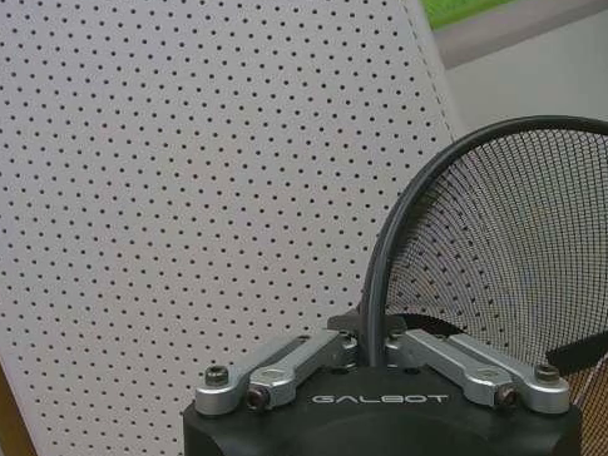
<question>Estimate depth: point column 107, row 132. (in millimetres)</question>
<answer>Maybe 491 mm.</answer>
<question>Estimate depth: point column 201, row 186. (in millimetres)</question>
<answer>Maybe 490 mm.</answer>
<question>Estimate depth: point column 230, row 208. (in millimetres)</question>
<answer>Maybe 491 mm.</answer>
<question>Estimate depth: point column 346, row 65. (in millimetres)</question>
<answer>Maybe 469 mm.</answer>
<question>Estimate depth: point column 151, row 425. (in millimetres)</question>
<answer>Maybe 521 mm.</answer>
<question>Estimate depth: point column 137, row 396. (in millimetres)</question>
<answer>Maybe 515 mm.</answer>
